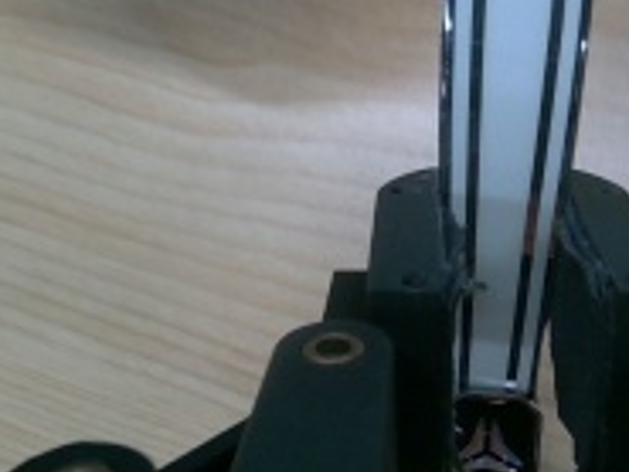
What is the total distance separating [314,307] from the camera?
168 mm

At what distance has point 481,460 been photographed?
0.335ft

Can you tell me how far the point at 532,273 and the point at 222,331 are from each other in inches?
3.82

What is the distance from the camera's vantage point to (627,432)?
0.077 meters

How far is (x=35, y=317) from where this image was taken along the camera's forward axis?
0.637 ft

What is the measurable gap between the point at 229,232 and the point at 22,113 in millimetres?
72

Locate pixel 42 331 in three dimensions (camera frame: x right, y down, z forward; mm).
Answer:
(-64, 23, 193)

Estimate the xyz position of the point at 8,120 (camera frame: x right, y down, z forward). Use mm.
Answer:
(-80, -31, 210)

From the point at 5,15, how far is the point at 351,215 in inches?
4.76

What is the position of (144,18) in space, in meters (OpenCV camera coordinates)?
(-0.044, -0.058, 0.201)

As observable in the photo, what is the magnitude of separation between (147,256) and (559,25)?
0.130 m

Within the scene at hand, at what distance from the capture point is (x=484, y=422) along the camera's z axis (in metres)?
0.104

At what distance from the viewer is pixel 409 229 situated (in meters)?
0.088

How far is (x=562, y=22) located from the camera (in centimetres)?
7.6

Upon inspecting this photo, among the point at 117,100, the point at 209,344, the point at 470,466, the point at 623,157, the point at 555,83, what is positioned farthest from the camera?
the point at 117,100

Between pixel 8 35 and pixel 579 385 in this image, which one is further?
pixel 8 35

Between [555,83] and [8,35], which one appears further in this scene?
[8,35]

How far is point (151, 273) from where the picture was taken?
185 mm

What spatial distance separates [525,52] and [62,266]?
0.145 m

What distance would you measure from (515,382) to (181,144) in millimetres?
114

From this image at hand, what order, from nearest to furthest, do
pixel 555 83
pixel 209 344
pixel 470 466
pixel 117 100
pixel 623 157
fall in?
pixel 555 83, pixel 470 466, pixel 623 157, pixel 209 344, pixel 117 100

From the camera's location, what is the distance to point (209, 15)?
0.636 feet

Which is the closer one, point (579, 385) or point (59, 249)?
point (579, 385)
